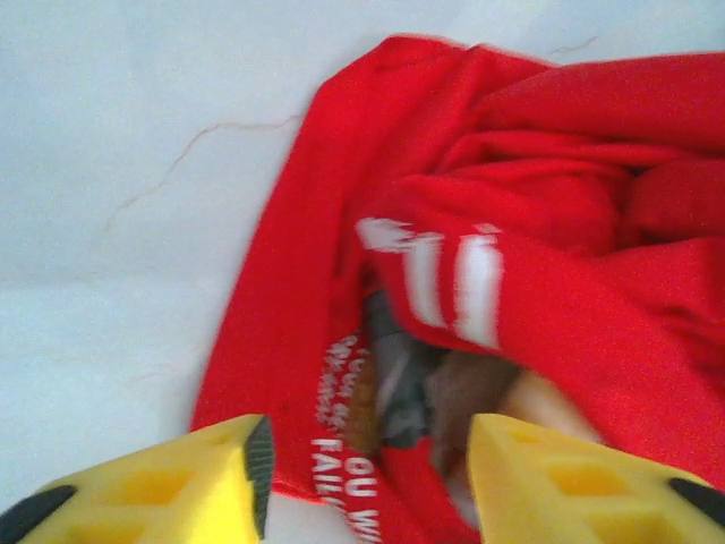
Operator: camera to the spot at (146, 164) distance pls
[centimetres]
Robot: 20.0 centimetres
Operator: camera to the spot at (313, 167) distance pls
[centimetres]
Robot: 22.1 centimetres
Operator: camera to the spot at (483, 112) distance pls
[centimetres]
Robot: 23.8 centimetres
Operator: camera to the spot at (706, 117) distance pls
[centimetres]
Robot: 19.1 centimetres
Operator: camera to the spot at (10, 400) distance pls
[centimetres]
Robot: 16.4 centimetres
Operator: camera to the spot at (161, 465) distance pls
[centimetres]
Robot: 7.2 centimetres
